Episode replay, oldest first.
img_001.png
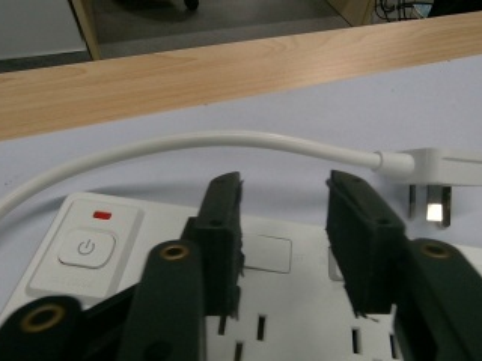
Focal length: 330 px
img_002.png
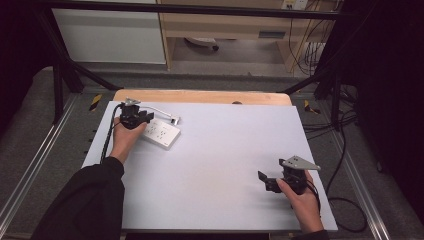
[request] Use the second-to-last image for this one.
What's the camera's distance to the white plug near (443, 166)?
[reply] approximately 0.141 m
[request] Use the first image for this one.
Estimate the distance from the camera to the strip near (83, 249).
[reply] approximately 0.118 m
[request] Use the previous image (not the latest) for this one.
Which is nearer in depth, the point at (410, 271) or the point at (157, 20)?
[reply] the point at (410, 271)
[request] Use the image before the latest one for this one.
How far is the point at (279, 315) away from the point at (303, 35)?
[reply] approximately 0.277 m
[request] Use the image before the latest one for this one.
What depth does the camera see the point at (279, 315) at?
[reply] approximately 0.110 m
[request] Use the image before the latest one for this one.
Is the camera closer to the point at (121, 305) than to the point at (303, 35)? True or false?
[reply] true
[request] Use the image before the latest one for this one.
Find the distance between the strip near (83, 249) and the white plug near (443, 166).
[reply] approximately 0.151 m
